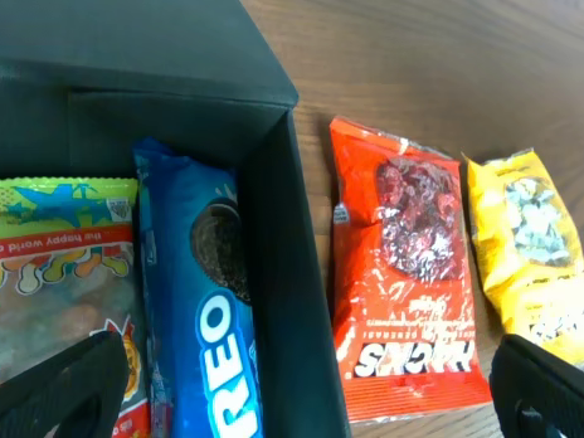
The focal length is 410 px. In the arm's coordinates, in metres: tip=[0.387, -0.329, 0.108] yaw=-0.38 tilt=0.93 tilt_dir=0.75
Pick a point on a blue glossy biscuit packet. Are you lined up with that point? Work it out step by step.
Blue glossy biscuit packet: pixel (193, 262)
Spot straight below the gripper: (208, 357)
Gap right in the picture ≈ -0.010 m
Gap up in the picture ≈ 0.036 m
Picture right, in the arm's axes = (cos(yaw), sin(yaw)) = (cos(-0.38), sin(-0.38)) = (0.929, -0.371)
Picture up, in the arm's axes = (-sin(yaw), cos(yaw)) = (0.371, 0.929)
Move = gap right × picture right + gap up × picture up = -0.010 × (0.929, -0.371) + 0.036 × (0.371, 0.929) = (0.004, 0.037) m
Target = tip + move = (0.387, -0.329) + (0.004, 0.037) = (0.391, -0.292) m
Length of the move = √(0.004² + 0.037²) = 0.037 m
Lined up (within 0.02 m)? 0.037 ≥ 0.02, so no
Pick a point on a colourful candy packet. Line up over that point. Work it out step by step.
Colourful candy packet: pixel (531, 266)
Spot straight below the gripper: (208, 357)
Gap right in the picture ≈ 0.227 m
Gap up in the picture ≈ 0.063 m
Picture right, in the arm's axes = (cos(yaw), sin(yaw)) = (cos(-0.38), sin(-0.38)) = (0.929, -0.371)
Picture up, in the arm's axes = (-sin(yaw), cos(yaw)) = (0.371, 0.929)
Move = gap right × picture right + gap up × picture up = 0.227 × (0.929, -0.371) + 0.063 × (0.371, 0.929) = (0.234, -0.026) m
Target = tip + move = (0.387, -0.329) + (0.234, -0.026) = (0.621, -0.355) m
Length of the move = √(0.234² + (-0.026)²) = 0.235 m
Lined up to begin with (within 0.02 m)? 0.235 ≥ 0.02, so no
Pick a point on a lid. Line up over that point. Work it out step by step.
Lid: pixel (170, 35)
Spot straight below the gripper: (208, 357)
Gap right in the picture ≈ -0.034 m
Gap up in the picture ≈ 0.116 m
Picture right, in the arm's axes = (cos(yaw), sin(yaw)) = (cos(-0.38), sin(-0.38)) = (0.929, -0.371)
Picture up, in the arm's axes = (-sin(yaw), cos(yaw)) = (0.371, 0.929)
Move = gap right × picture right + gap up × picture up = -0.034 × (0.929, -0.371) + 0.116 × (0.371, 0.929) = (0.011, 0.120) m
Target = tip + move = (0.387, -0.329) + (0.011, 0.120) = (0.398, -0.209) m
Length of the move = √(0.011² + 0.120²) = 0.121 m
Lined up to begin with (within 0.02 m)? 0.121 ≥ 0.02, so no
